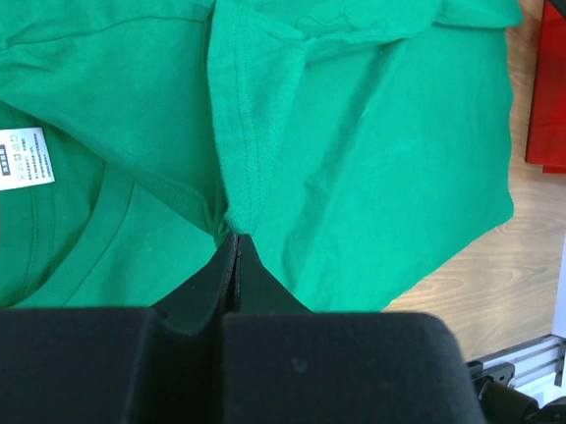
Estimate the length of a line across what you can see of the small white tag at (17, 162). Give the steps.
True size ≈ 3.0 cm
Edges: (12, 129), (22, 186)
Apparent size = √((22 − 12)² + (186 − 129)²) = 58 px
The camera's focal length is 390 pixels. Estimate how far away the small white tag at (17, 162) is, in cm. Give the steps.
Depth = focal length × true size ÷ apparent size = 390 × 3.0 ÷ 58 = 20.2 cm
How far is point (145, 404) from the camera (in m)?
0.038
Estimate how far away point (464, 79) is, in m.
0.450
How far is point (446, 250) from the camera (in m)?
0.459
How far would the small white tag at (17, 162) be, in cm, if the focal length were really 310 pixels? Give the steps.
Depth = focal length × true size ÷ apparent size = 310 × 3.0 ÷ 58 = 16.0 cm
